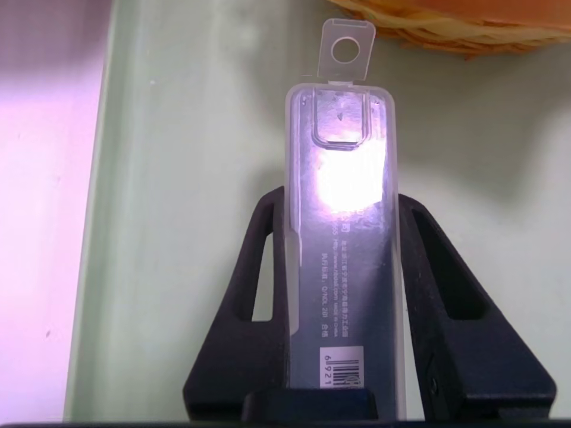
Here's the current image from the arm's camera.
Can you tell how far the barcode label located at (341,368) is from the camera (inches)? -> 4.6 inches
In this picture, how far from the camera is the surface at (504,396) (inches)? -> 2.7 inches
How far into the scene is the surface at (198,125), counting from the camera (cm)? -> 17.6 centimeters
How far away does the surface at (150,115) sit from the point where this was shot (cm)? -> 17.9 centimeters
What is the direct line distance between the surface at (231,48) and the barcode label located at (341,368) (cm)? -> 14.8 centimeters
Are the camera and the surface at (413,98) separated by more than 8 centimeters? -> yes
